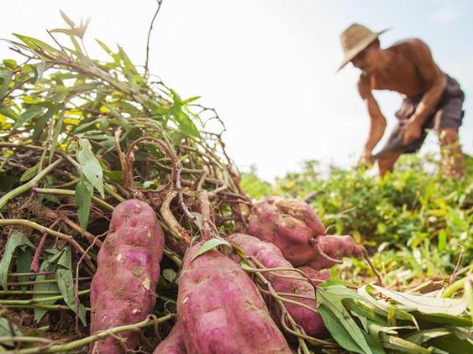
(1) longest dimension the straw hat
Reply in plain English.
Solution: Measured end to end, the straw hat is approximately 0.33m.
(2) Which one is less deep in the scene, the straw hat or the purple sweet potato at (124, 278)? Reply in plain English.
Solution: Checking the straw hat against the purple sweet potato at (124, 278), the one with less depth is the purple sweet potato.
